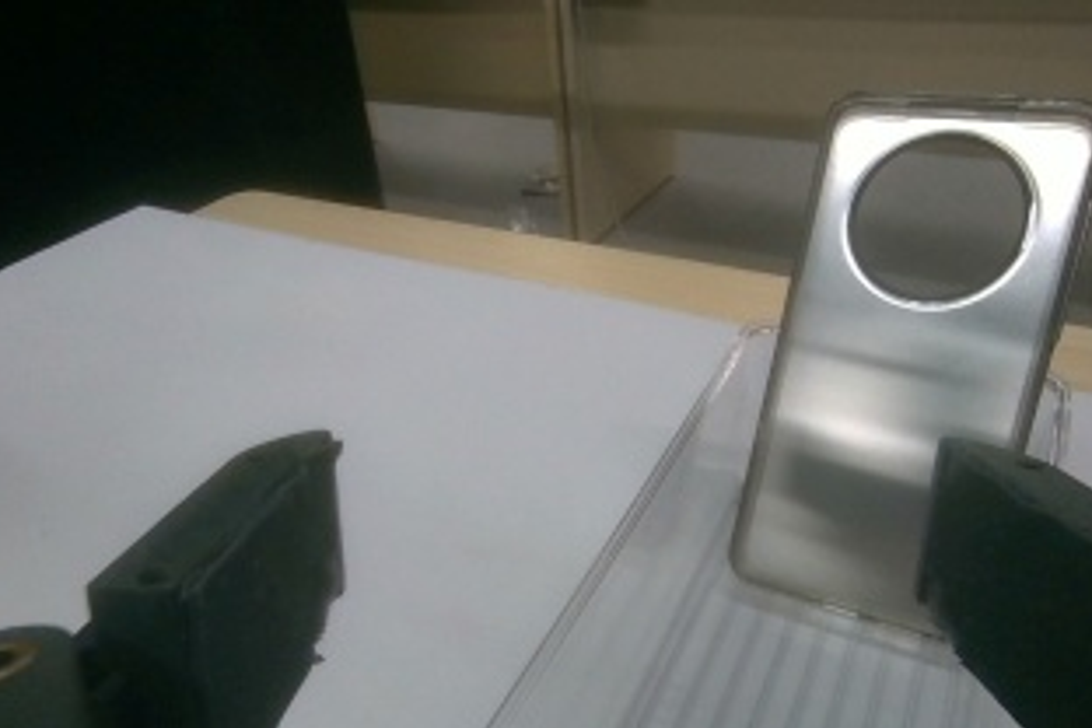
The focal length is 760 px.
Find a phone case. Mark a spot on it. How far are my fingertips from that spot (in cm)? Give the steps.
Where the fingertips would meet: pixel (621, 481), depth ≈ 11.2 cm
Phone case: pixel (918, 351), depth ≈ 24.0 cm
Ahead = object depth - fingertip depth = 24.0 - 11.2 = 12.8 cm
Right of the fingertips ≈ 10.5 cm
Down from the fingertips ≈ -3.1 cm
Total distance = √(ahead² + right² + down²) = √(12.8² + 10.5² + (-3.1)²) = 16.8 cm
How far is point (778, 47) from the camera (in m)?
1.50
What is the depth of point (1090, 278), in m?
1.70
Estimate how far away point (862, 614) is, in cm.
24.7
